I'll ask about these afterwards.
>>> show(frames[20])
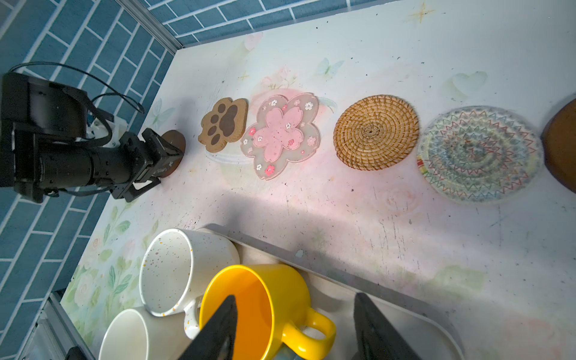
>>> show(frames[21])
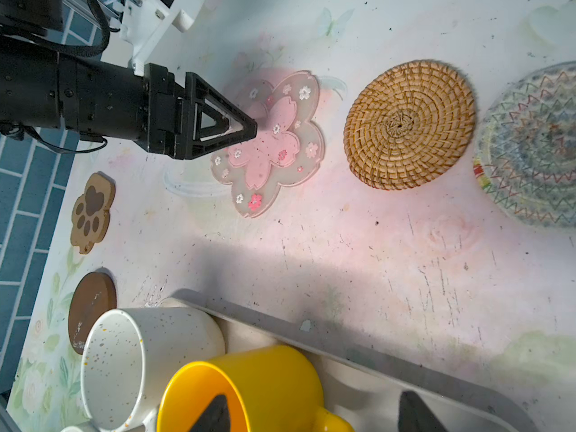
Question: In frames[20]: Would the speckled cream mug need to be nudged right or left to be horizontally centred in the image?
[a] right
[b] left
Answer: [a] right

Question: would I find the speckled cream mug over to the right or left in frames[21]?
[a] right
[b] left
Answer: [b] left

